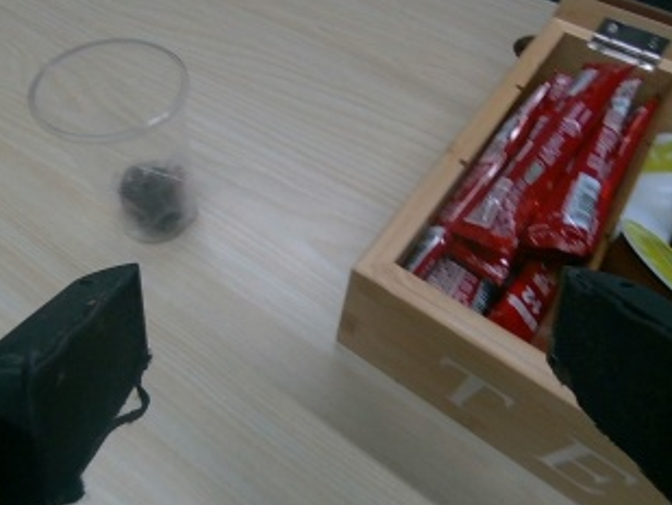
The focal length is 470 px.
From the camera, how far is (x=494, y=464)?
0.739 ft

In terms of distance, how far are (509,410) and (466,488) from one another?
0.167 feet

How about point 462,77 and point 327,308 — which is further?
point 462,77

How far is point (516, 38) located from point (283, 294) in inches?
12.59

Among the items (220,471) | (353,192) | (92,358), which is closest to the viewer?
(92,358)

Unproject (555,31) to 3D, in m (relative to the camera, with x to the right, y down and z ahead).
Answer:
(0.132, -0.133, 0.293)

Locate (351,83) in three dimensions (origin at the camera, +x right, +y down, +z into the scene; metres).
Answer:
(0.011, -0.131, 0.368)

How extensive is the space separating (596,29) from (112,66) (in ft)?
0.927

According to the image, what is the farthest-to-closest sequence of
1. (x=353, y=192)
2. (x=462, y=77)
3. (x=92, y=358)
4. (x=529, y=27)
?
(x=529, y=27) → (x=462, y=77) → (x=353, y=192) → (x=92, y=358)

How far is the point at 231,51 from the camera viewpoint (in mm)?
379

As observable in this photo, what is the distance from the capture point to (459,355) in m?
0.188

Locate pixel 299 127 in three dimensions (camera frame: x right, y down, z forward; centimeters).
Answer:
(-2.7, -8.9, 33.7)

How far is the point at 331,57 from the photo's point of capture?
384 millimetres

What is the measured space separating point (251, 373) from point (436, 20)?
0.350m

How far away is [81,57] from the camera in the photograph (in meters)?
0.226

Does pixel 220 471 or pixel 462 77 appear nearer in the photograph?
pixel 220 471

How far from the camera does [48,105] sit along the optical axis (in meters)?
0.216

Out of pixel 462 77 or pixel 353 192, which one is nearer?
pixel 353 192

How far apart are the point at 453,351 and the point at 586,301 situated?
4.24 inches

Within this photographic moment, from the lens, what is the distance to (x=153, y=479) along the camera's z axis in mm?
207

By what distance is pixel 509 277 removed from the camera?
228 mm

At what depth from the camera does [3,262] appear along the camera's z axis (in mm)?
259

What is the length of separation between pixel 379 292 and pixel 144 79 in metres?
0.177
